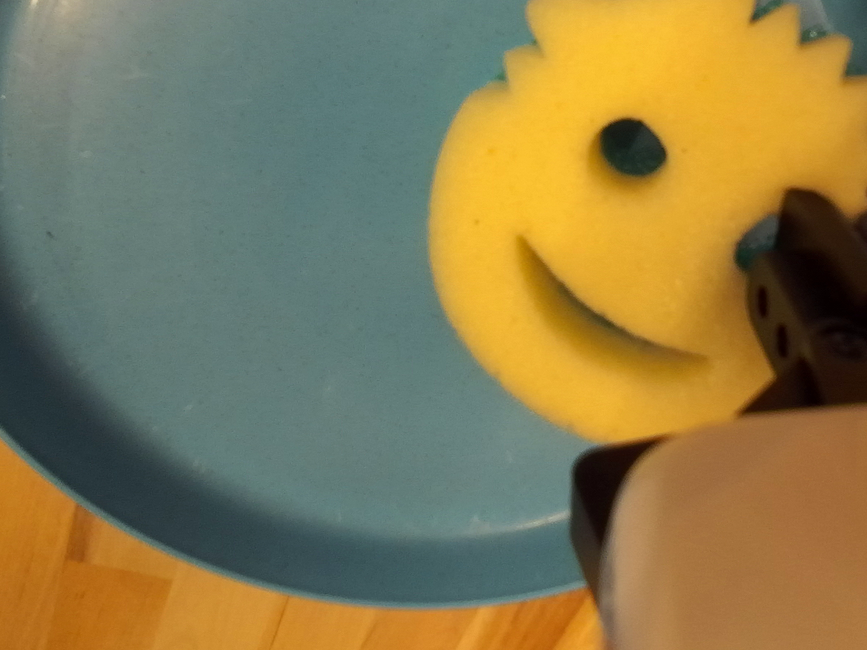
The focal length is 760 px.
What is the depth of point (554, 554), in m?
0.247
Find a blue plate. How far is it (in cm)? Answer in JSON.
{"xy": [200, 235], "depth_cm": 20.0}
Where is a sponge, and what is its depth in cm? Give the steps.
Pixel: (687, 220)
Edge pixels: (517, 397), (760, 16)
Size in pixels = √((760 - 517)² + (397 - 16)²) = 452 px
True size ≈ 9.4 cm
Depth = focal length · true size / size in pixels = 760 · 9.4 / 452 = 15.8 cm
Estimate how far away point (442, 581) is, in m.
0.244
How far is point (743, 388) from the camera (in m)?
0.163
